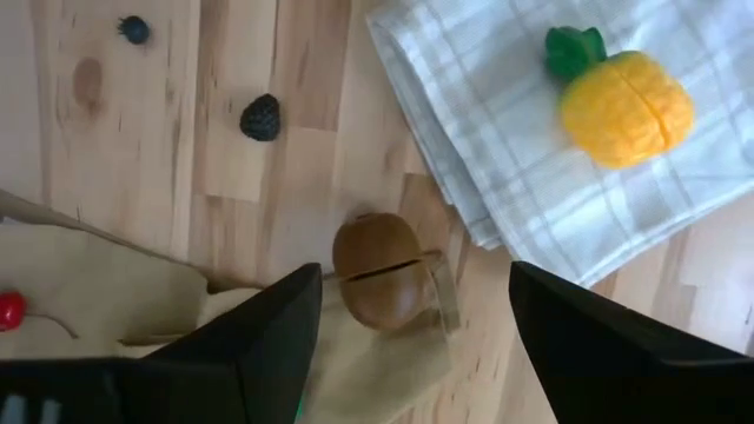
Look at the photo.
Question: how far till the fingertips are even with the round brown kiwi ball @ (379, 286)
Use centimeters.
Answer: 8.0cm.

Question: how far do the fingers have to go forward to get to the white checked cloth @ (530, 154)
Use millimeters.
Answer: 117mm.

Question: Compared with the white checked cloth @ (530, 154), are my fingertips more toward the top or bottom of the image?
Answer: Bottom.

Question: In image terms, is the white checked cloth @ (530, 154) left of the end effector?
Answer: No.

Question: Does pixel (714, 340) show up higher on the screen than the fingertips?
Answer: No.

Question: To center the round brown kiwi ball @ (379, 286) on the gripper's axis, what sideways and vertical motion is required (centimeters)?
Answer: Left by 1.3cm, then down by 5.2cm.

